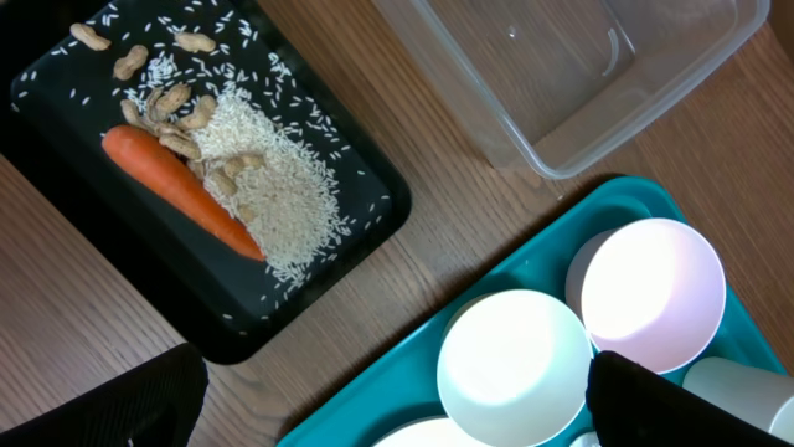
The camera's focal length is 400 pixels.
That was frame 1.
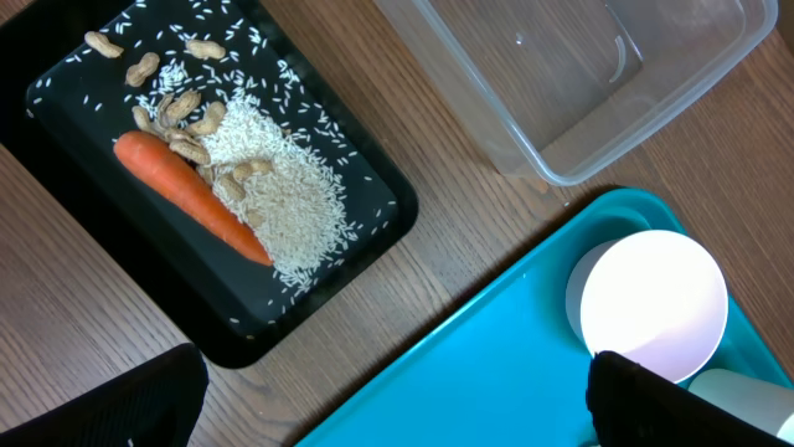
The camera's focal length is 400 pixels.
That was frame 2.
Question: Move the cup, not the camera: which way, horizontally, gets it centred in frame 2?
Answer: left

